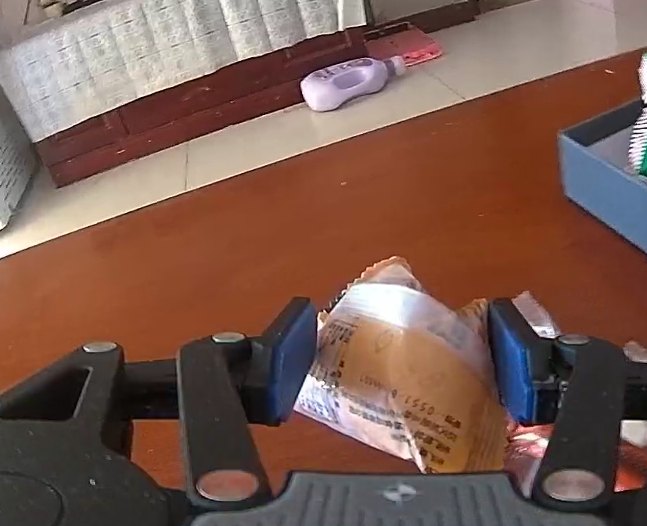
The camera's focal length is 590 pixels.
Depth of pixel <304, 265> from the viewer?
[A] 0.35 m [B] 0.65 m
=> [A] 0.35 m
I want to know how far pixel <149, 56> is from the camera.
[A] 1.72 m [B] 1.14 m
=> [A] 1.72 m
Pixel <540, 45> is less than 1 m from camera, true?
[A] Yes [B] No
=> [B] No
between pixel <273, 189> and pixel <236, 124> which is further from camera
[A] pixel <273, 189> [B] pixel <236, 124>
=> [B] pixel <236, 124>
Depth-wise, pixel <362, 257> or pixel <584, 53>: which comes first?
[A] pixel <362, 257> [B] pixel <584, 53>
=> [A] pixel <362, 257>
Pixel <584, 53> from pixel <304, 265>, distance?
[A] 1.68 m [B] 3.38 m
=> [A] 1.68 m
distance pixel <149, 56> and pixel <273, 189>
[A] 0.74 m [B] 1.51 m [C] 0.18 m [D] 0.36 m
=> [B] 1.51 m
